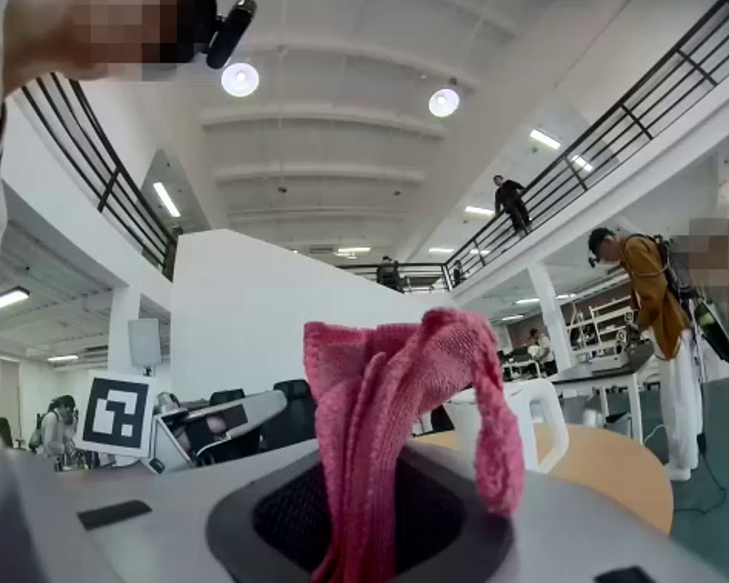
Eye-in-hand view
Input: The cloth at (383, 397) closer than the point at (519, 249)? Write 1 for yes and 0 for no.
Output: 1
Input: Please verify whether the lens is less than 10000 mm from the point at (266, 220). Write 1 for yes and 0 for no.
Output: 1
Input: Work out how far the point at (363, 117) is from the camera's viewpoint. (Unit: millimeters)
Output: ~3885 mm.
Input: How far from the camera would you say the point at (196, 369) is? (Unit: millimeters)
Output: ~2336 mm.
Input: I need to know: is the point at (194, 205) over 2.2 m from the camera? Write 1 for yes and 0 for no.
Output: 1
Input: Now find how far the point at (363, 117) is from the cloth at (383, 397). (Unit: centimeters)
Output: ~503.2 cm.
